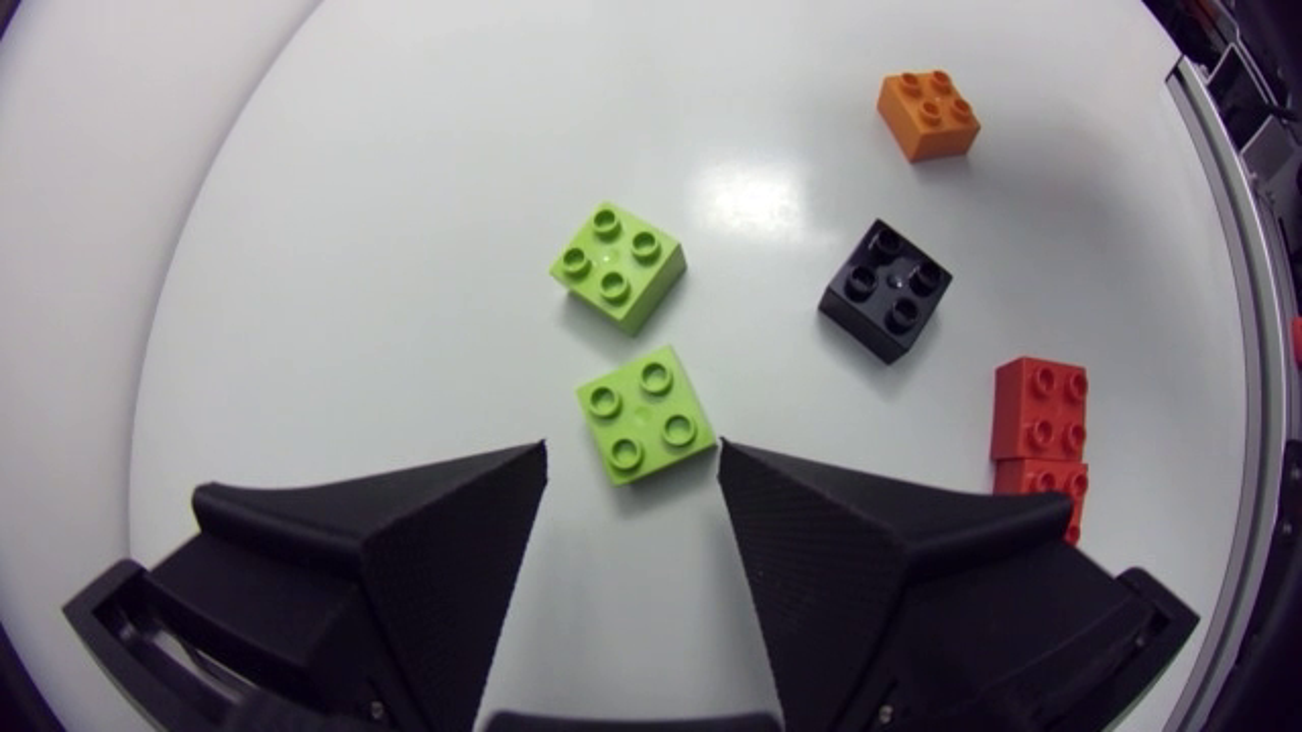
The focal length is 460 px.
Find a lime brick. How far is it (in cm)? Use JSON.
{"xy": [647, 413], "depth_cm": 12.8}
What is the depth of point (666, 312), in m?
0.156
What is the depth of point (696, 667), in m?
0.120
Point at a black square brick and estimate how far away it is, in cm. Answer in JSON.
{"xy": [890, 287], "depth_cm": 12.3}
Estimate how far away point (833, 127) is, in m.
0.161
